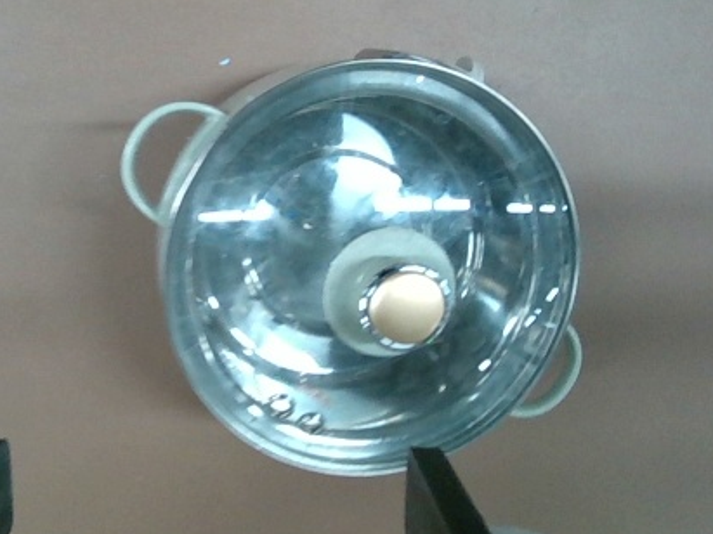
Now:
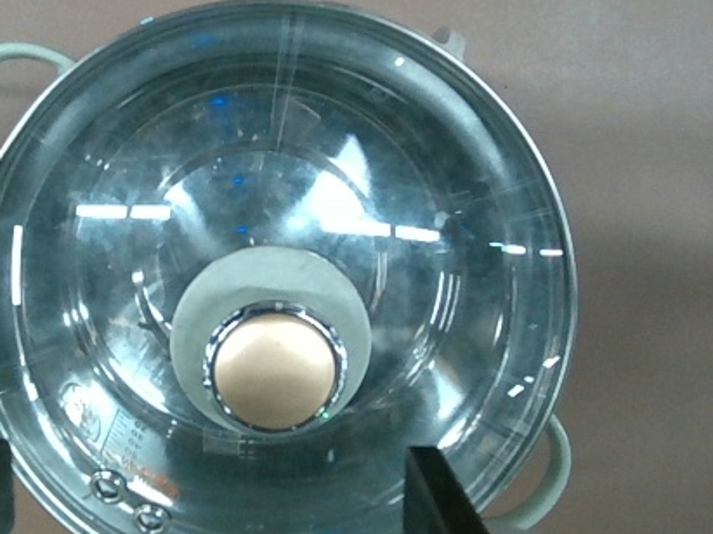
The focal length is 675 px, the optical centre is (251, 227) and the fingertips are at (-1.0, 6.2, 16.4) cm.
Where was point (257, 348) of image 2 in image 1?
[396, 295]
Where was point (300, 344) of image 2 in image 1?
[422, 289]
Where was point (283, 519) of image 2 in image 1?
[406, 406]
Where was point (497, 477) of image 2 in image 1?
[535, 369]
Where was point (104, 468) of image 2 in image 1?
[273, 394]
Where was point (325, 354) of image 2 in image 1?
[437, 293]
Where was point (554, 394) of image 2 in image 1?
[569, 306]
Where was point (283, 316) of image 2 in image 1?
[408, 273]
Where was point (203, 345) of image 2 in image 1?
[355, 298]
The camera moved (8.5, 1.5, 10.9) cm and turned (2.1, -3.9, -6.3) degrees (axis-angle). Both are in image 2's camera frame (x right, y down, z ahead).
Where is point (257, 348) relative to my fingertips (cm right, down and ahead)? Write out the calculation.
Same point in image 1: (396, 295)
Lens distortion: small
Corrected for the turn = (396, 295) rotated by (-2.1, 3.9, 6.3) degrees = (436, 340)
Shift in x = 436 - 257 = 179 px
Pixels from centre = 436 - 251 = 185 px
Depth = (focal length * move right - pixels from centre * move ahead) / shift = (675 * 8.5 - 185 * 10.9) / 179 = (5737.5 - 2016.5) / 179 = 3721 / 179 = 20.8 cm
Right of the camera = (x - centre x) * depth / focal length = (257 - 251) * 20.8 / 675 = 0.2 cm
Down from the camera = (y - centre y) * depth / focal length = (348 - 227) * 20.8 / 675 = 3.7 cm
Offset = (right, down, depth) - fingertips = (0.2, 3.7, 20.8) - (-1.0, 6.2, 16.4) = (1.2, -2.5, 4.4) cm
Would the fingertips close on that exact spot? no
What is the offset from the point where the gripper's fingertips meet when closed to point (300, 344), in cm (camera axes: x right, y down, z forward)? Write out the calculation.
Same point in image 1: (422, 289)
Lens distortion: small
Corrected for the turn = (422, 289) rotated by (-2.1, 3.9, 6.3) degrees = (463, 337)
Shift in x = 463 - 300 = 163 px
Pixels from centre = 463 - 251 = 212 px
Depth = (focal length * move right - pixels from centre * move ahead) / shift = (675 * 8.5 - 212 * 10.9) / 163 = (5737.5 - 2310.8) / 163 = 3426.7 / 163 = 21.0 cm
Right of the camera = (x - centre x) * depth / focal length = (300 - 251) * 21.0 / 675 = 1.5 cm
Down from the camera = (y - centre y) * depth / focal length = (344 - 227) * 21.0 / 675 = 3.6 cm
Offset = (right, down, depth) - fingertips = (1.5, 3.6, 21.0) - (-1.0, 6.2, 16.4) = (2.5, -2.6, 4.6) cm
Would the fingertips close on that exact spot? no
